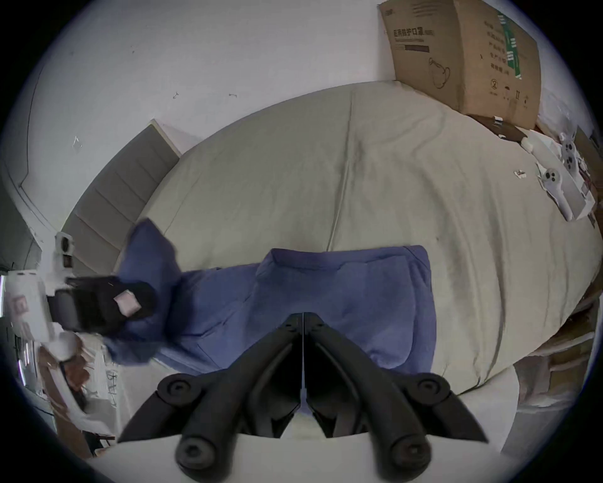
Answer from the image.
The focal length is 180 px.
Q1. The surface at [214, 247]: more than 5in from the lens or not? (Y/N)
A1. Y

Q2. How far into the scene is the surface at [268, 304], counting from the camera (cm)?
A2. Its depth is about 17.8cm.

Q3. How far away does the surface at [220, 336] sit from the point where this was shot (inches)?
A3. Somewhere near 7.3in.

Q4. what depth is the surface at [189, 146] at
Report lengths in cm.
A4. Somewhere near 100.1cm.

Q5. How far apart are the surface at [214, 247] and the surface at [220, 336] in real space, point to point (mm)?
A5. Somewhere around 161mm.

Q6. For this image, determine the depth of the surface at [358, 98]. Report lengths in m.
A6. I'd say 0.497m.

